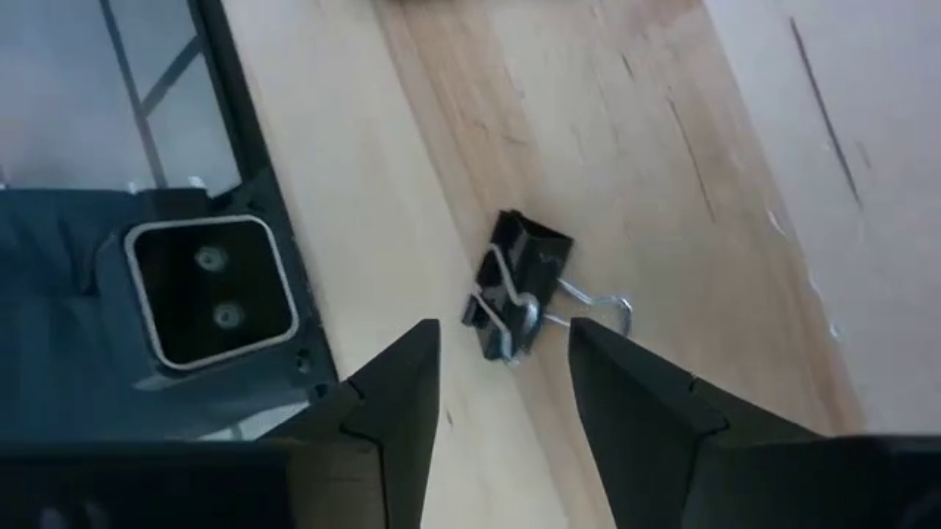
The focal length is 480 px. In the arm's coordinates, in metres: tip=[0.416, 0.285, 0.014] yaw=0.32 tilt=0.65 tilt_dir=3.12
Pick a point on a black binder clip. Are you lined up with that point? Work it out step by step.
Black binder clip: pixel (516, 285)
Going straight down, the gripper lands at: (527, 336)
Gap right in the picture ≈ -0.003 m
Gap up in the picture ≈ 0.013 m
Picture right, in the arm's axes = (cos(yaw), sin(yaw)) = (cos(0.32), sin(0.32)) = (0.949, 0.315)
Picture up, in the arm's axes = (-sin(yaw), cos(yaw)) = (-0.315, 0.949)
Move = gap right · picture right + gap up · picture up = -0.003 · (0.949, 0.315) + 0.013 · (-0.315, 0.949) = (-0.007, 0.011) m
Goal = tip + move = (0.416, 0.285) + (-0.007, 0.011) = (0.409, 0.296) m
Distance to move = √((-0.007)² + 0.011²) = 0.013 m
Lined up (within 0.02 m)? 0.013 < 0.02, so yes
